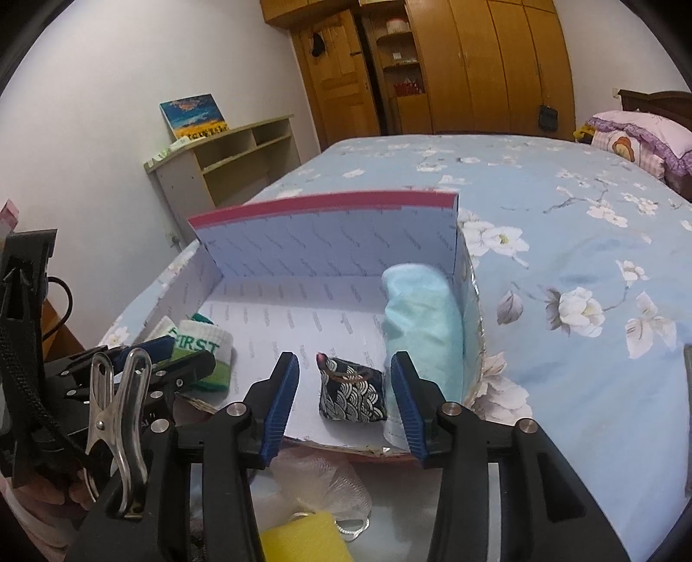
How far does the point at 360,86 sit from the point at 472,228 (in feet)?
9.778

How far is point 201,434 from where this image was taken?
6.5 cm

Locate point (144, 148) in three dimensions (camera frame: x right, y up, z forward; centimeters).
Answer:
(-113.5, 79.9, 100.5)

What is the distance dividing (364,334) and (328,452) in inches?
4.15

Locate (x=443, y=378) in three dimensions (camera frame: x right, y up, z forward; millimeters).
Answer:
(54, -49, 136)

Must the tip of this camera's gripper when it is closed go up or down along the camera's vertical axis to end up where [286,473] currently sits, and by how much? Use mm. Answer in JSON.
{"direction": "down", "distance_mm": 53}

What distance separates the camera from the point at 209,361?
0.166 metres

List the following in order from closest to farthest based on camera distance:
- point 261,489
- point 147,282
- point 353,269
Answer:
point 261,489 < point 353,269 < point 147,282

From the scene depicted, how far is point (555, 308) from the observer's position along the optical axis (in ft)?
0.562

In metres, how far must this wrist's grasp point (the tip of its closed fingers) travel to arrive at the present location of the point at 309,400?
0.068

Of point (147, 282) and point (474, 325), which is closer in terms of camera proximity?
point (474, 325)

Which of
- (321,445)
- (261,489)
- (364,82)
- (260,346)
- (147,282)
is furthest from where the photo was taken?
(364,82)

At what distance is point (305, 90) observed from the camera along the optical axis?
2600 millimetres

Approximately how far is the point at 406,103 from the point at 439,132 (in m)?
0.471

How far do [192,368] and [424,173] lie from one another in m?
0.541

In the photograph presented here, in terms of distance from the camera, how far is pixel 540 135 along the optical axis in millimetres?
1771

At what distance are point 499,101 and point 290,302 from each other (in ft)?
9.186

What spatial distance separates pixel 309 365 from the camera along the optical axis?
0.197m

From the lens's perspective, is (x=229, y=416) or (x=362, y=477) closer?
(x=229, y=416)

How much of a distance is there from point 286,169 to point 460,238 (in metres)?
2.154

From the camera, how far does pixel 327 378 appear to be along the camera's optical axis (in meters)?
0.143

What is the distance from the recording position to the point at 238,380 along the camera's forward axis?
0.198 m

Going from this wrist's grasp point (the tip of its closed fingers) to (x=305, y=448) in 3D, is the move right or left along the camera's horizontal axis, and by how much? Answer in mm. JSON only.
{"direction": "left", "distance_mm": 21}

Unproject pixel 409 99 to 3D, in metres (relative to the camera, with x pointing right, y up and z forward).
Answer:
(0.645, 1.951, 2.148)

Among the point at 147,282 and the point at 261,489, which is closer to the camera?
the point at 261,489

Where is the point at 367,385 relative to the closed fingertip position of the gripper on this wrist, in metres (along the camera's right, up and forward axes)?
(0.010, -0.016, 0.011)

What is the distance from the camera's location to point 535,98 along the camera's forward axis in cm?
155.2
